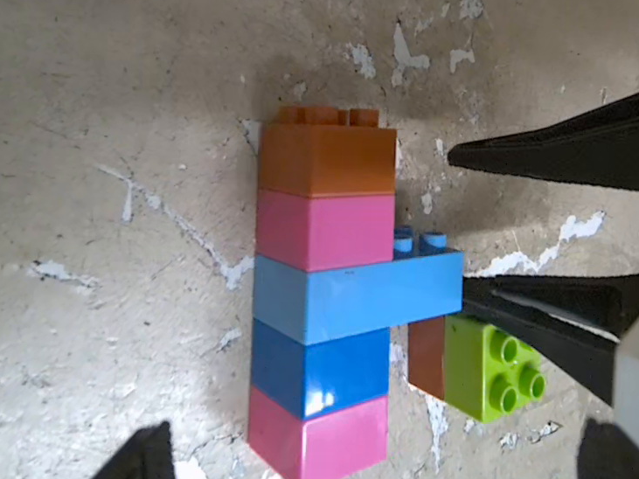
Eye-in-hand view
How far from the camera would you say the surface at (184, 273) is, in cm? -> 18.3
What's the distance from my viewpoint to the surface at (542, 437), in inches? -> 11.7
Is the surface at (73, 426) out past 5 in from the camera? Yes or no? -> Yes
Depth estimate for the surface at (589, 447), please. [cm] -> 10.0
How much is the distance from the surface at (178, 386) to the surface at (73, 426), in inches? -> 1.1
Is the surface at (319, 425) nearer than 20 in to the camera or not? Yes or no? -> Yes
